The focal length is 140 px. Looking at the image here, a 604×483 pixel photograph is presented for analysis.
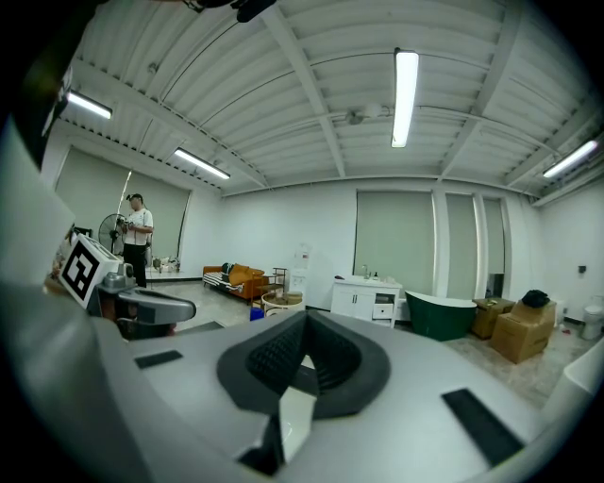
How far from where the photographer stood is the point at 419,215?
7.820 feet

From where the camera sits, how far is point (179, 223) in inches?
128.43

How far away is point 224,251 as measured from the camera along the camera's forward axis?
13.421ft

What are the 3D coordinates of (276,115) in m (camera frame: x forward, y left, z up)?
(1.601, 0.410, 1.746)

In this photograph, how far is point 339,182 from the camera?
3033 millimetres

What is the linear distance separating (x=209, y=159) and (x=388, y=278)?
4.400 m

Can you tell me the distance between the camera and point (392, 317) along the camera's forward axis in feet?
5.869

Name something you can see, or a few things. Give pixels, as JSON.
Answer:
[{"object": "person", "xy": [139, 241]}]

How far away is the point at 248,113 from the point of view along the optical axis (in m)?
1.543

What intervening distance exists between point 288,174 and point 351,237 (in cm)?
210.9

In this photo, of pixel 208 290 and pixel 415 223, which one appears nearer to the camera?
pixel 415 223

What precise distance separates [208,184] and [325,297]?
15.329 feet

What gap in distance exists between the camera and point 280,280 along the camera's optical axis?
3.142 m

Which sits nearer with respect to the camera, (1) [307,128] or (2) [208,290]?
(1) [307,128]

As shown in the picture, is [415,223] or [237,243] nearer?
[415,223]

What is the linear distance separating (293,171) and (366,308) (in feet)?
10.329

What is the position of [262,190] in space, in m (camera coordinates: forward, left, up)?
(3.833, 1.233, 1.419)

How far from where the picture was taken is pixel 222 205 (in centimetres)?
436.5
